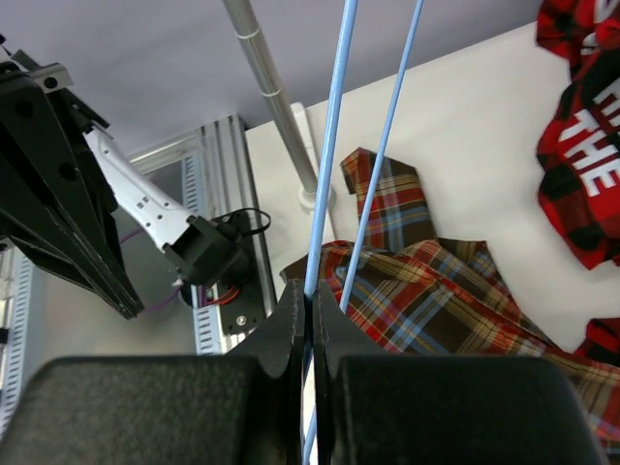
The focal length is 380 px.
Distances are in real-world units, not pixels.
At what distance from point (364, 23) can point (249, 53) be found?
36.1cm

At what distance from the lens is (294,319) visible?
0.343 ft

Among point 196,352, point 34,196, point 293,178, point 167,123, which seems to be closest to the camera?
point 34,196

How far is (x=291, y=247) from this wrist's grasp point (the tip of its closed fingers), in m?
0.449

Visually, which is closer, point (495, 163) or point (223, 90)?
point (495, 163)

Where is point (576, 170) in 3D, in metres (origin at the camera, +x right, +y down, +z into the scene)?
(0.279, -0.071, 0.398)

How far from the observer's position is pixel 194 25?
55.3cm

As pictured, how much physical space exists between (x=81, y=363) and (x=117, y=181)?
1.676ft

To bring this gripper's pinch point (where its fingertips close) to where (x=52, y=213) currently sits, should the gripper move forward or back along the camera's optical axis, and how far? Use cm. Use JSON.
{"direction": "forward", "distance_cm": 3.9}

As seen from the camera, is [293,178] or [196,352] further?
[293,178]

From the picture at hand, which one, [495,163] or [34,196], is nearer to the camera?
[34,196]

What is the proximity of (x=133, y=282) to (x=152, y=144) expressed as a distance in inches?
10.97

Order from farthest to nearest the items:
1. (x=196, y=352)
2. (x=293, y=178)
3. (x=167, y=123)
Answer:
(x=167, y=123) > (x=293, y=178) > (x=196, y=352)

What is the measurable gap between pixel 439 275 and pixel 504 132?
0.269 m

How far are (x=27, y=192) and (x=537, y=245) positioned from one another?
541 millimetres

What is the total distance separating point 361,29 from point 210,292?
494mm

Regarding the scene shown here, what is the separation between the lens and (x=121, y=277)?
0.667ft

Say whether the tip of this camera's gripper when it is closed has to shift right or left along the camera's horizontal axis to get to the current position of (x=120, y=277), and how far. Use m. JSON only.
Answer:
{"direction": "left", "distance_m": 0.102}

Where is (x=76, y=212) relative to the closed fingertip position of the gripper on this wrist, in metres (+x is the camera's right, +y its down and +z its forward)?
(-0.120, -0.032, 0.043)

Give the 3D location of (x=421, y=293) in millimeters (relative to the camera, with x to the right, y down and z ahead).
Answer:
(128, 67, 450)

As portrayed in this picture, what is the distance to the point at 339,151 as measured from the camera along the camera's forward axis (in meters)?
0.637

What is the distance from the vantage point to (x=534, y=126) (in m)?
0.561

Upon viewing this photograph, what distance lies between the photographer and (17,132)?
174 mm

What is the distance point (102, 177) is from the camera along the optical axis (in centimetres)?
23.7

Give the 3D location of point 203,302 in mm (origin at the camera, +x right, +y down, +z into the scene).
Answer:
(-175, 105, 602)

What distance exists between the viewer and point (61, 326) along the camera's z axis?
26.06 inches

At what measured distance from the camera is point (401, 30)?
63.8 cm
